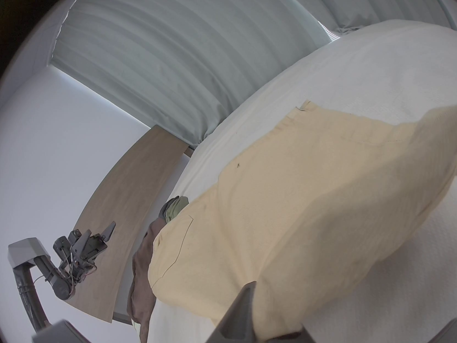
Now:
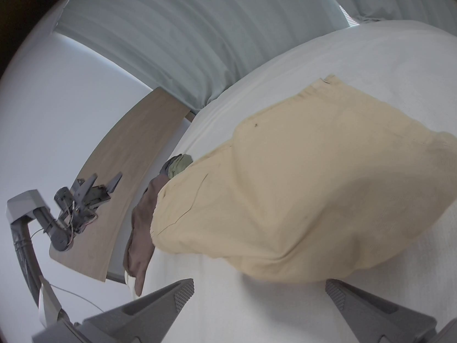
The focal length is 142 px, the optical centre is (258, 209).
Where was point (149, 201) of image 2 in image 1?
[147, 247]
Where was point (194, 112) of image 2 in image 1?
[192, 147]
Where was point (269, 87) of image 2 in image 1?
[259, 120]
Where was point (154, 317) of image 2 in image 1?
on the gripper
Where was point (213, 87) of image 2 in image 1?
[208, 121]
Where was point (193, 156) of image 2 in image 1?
[189, 197]
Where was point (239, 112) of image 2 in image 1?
[230, 150]
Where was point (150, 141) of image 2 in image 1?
[150, 180]
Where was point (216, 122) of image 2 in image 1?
[210, 161]
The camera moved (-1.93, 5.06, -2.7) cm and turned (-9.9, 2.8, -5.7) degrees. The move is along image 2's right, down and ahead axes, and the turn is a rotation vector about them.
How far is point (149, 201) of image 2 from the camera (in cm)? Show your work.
In image 1: (147, 247)
Lens distortion: too large to triangulate
Depth: about 40.7 cm
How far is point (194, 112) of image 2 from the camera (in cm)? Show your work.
In image 1: (192, 147)
Lens distortion: too large to triangulate
Depth: about 111.0 cm
